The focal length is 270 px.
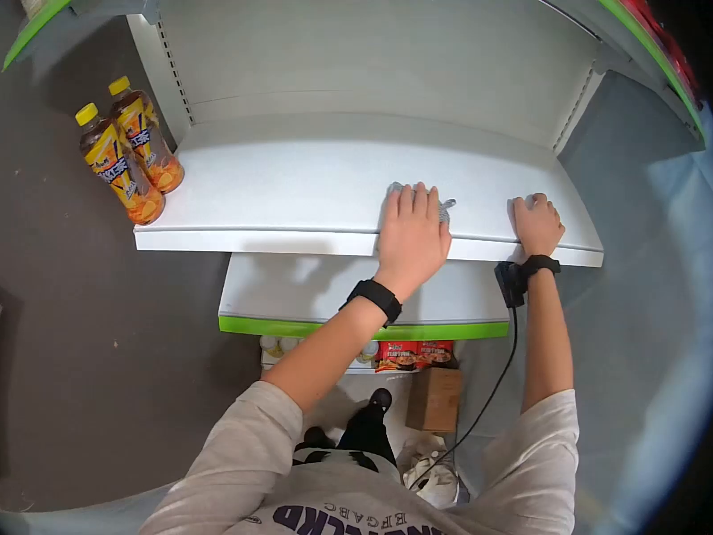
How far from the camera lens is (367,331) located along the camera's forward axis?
0.300 m

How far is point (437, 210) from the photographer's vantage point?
35.9 centimetres

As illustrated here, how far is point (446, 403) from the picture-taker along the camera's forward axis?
1046 millimetres

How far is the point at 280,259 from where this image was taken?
784 millimetres

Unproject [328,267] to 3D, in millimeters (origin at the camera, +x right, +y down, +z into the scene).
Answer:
(-83, 1, 794)

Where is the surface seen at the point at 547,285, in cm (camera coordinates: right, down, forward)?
(25.2, 2.4, 29.3)

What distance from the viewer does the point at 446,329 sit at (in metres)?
0.758

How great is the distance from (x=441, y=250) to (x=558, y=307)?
0.581 ft

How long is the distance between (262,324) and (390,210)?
0.545 m

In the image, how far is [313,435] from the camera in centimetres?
126.4

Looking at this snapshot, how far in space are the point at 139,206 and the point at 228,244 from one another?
15.7 cm

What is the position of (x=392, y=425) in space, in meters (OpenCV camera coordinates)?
(0.207, 0.799, 1.220)

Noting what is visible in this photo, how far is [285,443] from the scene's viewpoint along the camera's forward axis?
22.3 cm

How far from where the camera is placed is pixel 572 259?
471mm

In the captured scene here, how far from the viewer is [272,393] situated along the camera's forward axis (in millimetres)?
252

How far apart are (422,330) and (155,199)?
720 millimetres
